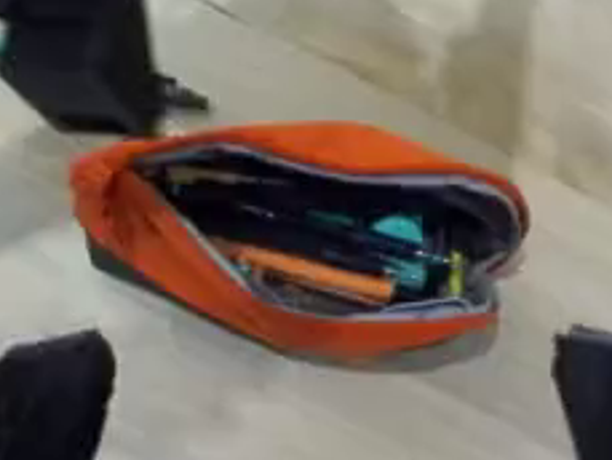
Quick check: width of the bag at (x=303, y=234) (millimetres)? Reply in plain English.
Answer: The physical width of the bag at (x=303, y=234) comes out to 114 mm.
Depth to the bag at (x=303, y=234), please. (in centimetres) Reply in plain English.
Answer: From the lens, the bag at (x=303, y=234) is about 50 cm away.
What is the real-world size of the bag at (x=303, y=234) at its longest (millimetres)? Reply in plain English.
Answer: Along its longest axis, the bag at (x=303, y=234) measures 221 mm.
